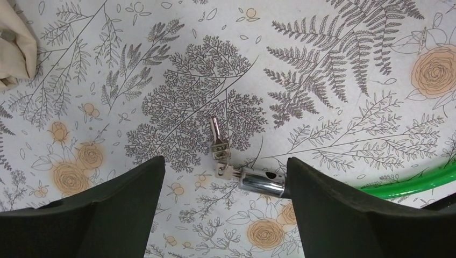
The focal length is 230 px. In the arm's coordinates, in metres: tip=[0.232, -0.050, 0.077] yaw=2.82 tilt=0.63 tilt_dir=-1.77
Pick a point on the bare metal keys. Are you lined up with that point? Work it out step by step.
Bare metal keys: at (219, 146)
Spot straight below the gripper: (233, 132)
Error right in the image ~ -0.012 m
Error up in the image ~ -0.014 m
Image right, in the arm's axes = (cos(yaw), sin(yaw)) = (cos(2.82), sin(2.82)) = (-0.949, 0.316)
Image up, in the arm's axes = (-sin(yaw), cos(yaw)) = (-0.316, -0.949)
Move = error right * image right + error up * image up = -0.012 * (-0.949, 0.316) + (-0.014) * (-0.316, -0.949) = (0.016, 0.009) m
New position = tip + move = (0.232, -0.050) + (0.016, 0.009) = (0.248, -0.041) m
Distance to move = sqrt(0.016**2 + 0.009**2) = 0.018 m
Lined up (within 0.02 m)? 0.018 < 0.02, so yes
